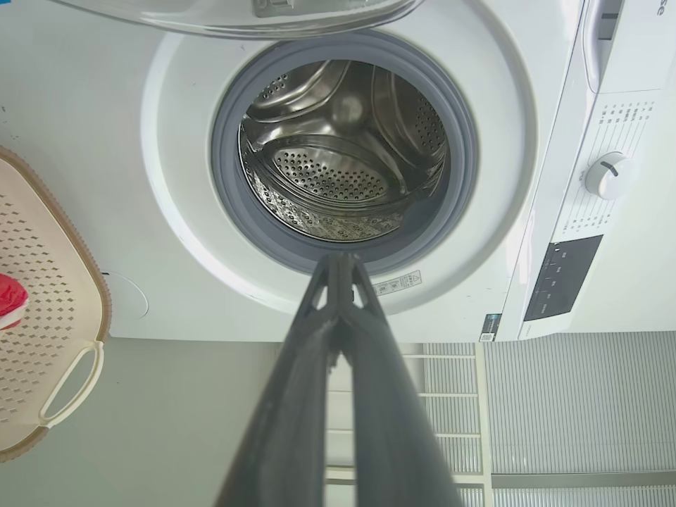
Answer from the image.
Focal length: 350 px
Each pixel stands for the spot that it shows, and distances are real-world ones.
Checking: how far is the spot at pixel <492, 147> from the spot at pixel <15, 173>?
Answer:
Looks like 21.5 inches.
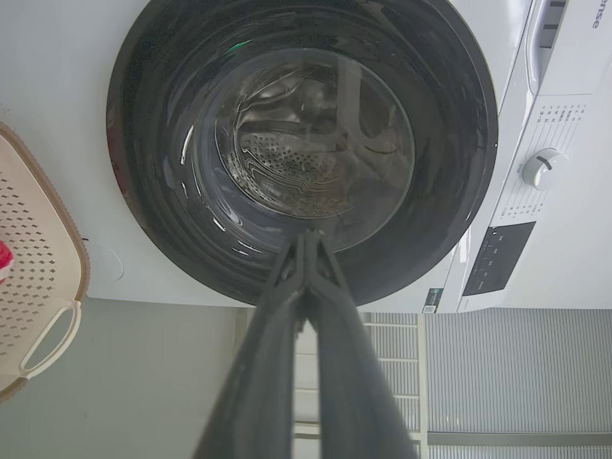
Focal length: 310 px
Checking: how far is the spot at pixel <448, 34> from the spot at pixel <459, 118>?
Answer:
Looks like 3.7 inches.
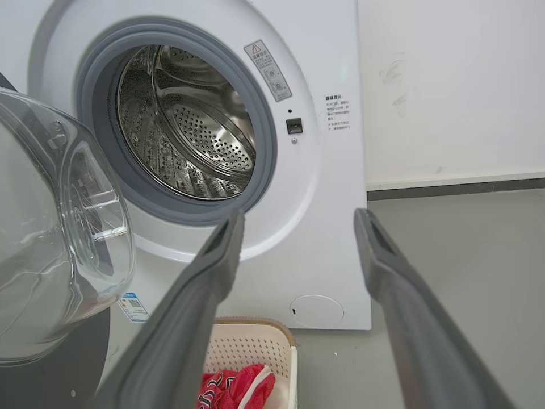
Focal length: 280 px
Checking: how far is the spot at pixel <179, 246> from the spot at pixel <372, 151>?
Answer:
Looks like 28.6 inches.
